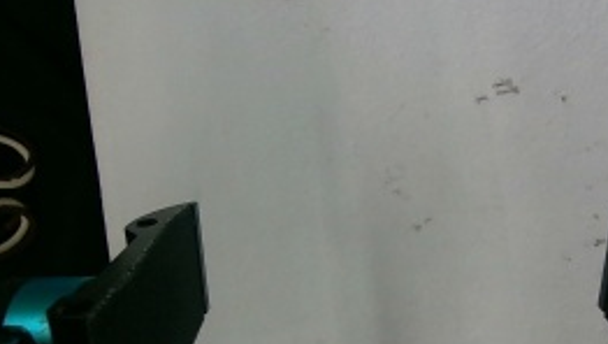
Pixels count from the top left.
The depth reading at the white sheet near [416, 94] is 189 millimetres.
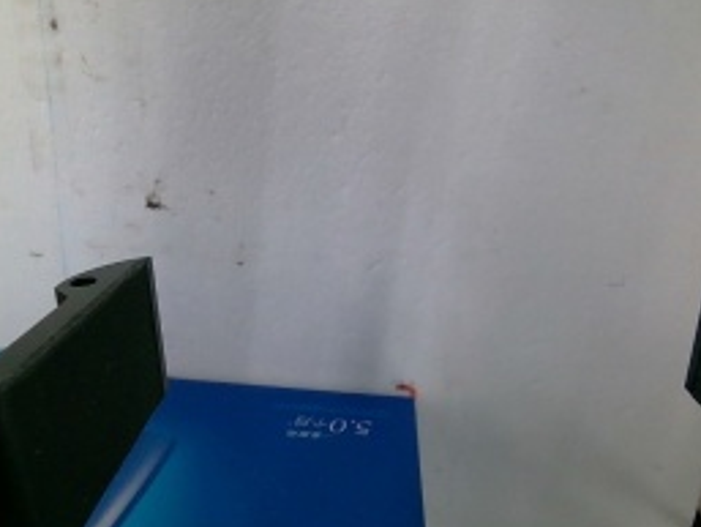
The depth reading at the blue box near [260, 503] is 195 millimetres.
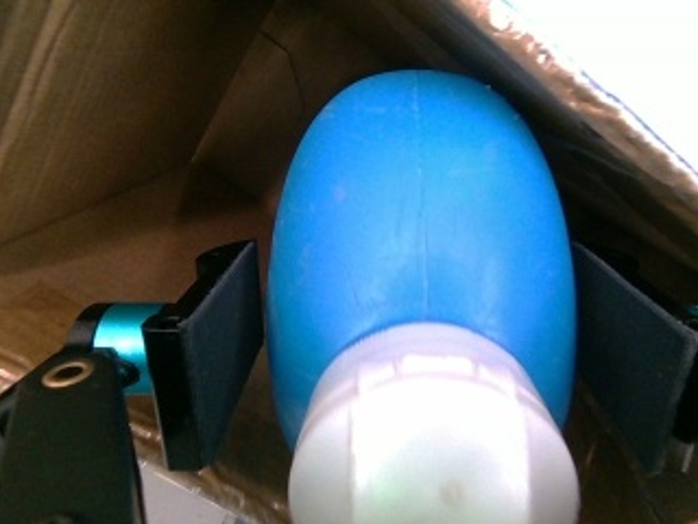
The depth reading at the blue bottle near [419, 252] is 68 millimetres.
